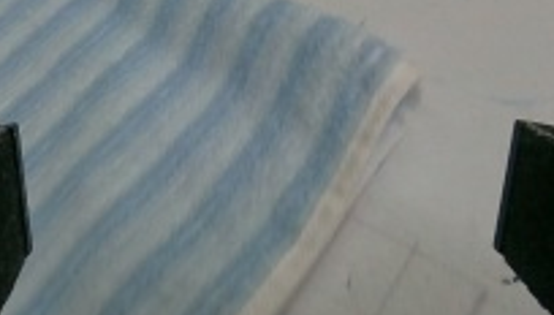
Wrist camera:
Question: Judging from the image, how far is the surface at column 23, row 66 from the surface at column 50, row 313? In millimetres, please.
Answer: 97 mm

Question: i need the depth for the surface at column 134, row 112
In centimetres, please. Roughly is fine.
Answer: 19 cm

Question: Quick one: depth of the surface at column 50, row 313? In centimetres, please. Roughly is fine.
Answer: 15 cm

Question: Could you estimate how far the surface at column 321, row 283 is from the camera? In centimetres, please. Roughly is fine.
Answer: 16 cm

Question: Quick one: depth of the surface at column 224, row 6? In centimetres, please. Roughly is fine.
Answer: 22 cm

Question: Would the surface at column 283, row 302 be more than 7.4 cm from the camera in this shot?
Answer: yes

